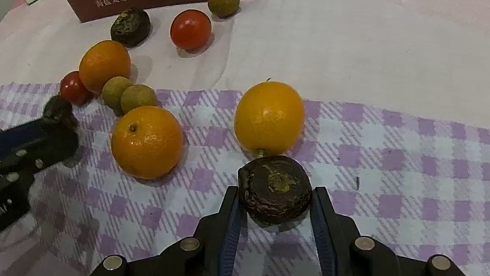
[request] If the red fruit at pixel [191, 28] and the dark wrinkled fruit at pixel [276, 190] were lined up directly in front of the lens without changing how far each is from it, which would be at least partly hidden, the red fruit at pixel [191, 28] or the dark wrinkled fruit at pixel [276, 190]?
[reply] The red fruit.
[request] A graduated filter darkens the photo progressively toward its bottom edge. Which of the red fruit at pixel [191, 28] or the dark wrinkled fruit at pixel [276, 190] gets darkened more?
[reply] The dark wrinkled fruit.
[request] Held up as a printed transparency and seen from its printed side, which side of the dark wrinkled fruit at pixel [276, 190] would the red fruit at pixel [191, 28] be on, left or right?
[reply] Left.
[request] From the viewpoint of someone looking back toward the camera, is the red fruit at pixel [191, 28] right of the dark wrinkled fruit at pixel [276, 190]?
[reply] Yes.
